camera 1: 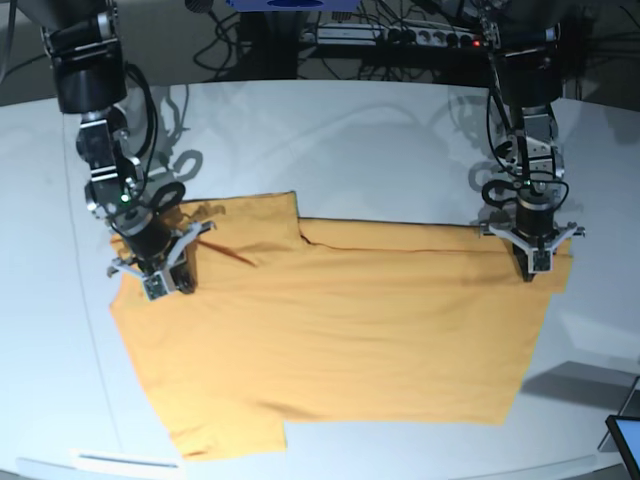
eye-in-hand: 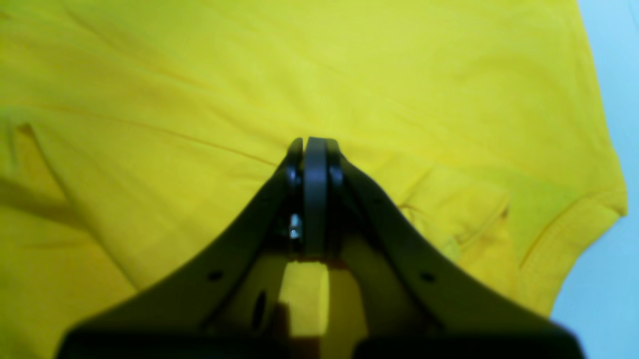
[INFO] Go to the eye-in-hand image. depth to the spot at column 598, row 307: 14 cm.
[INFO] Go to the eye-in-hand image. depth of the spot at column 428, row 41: 16 cm.
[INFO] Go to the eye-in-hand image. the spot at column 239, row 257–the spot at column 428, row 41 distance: 17 cm.
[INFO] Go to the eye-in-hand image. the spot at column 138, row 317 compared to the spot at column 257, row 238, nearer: The spot at column 138, row 317.
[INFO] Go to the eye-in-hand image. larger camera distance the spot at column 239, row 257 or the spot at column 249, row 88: The spot at column 249, row 88.
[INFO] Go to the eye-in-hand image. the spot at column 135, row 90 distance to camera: 14 cm.
